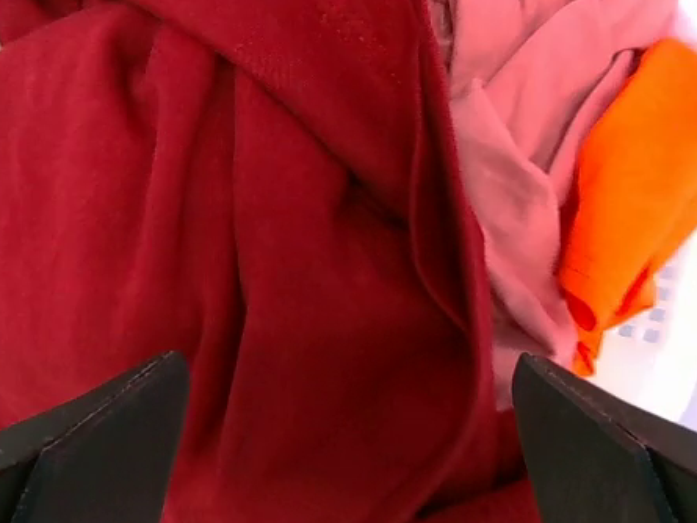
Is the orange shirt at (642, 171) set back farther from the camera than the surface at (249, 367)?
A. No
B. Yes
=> B. Yes
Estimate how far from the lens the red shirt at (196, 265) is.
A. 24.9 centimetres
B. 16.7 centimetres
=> B. 16.7 centimetres
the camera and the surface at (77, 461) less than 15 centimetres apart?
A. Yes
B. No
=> A. Yes
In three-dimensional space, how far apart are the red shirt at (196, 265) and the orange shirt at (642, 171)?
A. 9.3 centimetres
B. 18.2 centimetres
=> B. 18.2 centimetres
